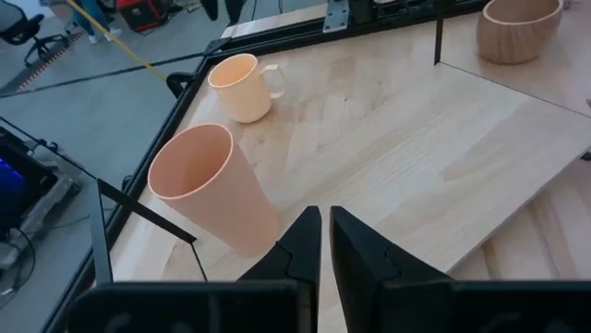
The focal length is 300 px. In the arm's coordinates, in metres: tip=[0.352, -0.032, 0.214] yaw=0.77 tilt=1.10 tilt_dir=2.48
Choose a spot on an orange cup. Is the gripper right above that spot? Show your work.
Orange cup: pixel (208, 190)
Where the gripper would land: below the image
Error right in the image ≈ -0.095 m
Error up in the image ≈ 0.077 m
Image right, in the arm's axes = (cos(yaw), sin(yaw)) = (cos(0.77), sin(0.77)) = (0.718, 0.696)
Image up, in the arm's axes = (-sin(yaw), cos(yaw)) = (-0.696, 0.718)
Move = error right × image right + error up × image up = -0.095 × (0.718, 0.696) + 0.077 × (-0.696, 0.718) = (-0.122, -0.011) m
Target = tip + move = (0.352, -0.032) + (-0.122, -0.011) = (0.230, -0.043) m
Length of the move = √((-0.122)² + (-0.011)²) = 0.122 m
Lined up (within 0.02 m)? 0.122 ≥ 0.02, so no
